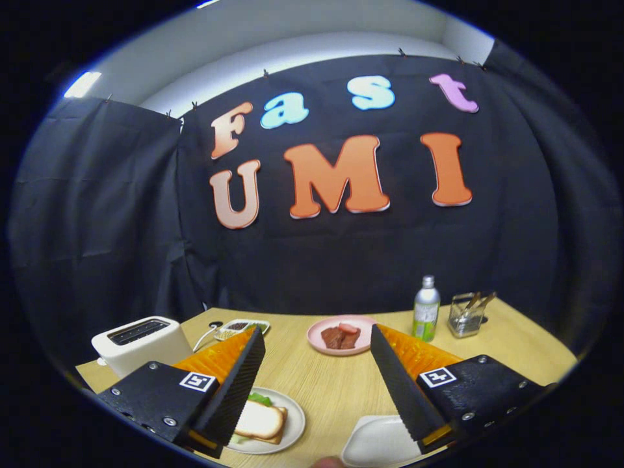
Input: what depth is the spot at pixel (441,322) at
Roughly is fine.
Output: 47 cm.
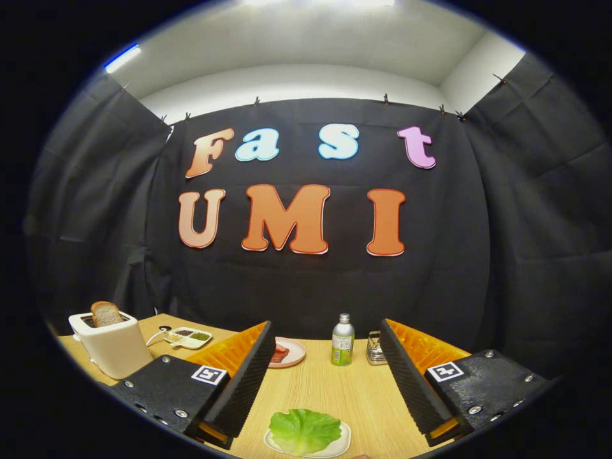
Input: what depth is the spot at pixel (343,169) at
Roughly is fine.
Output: 86 cm.
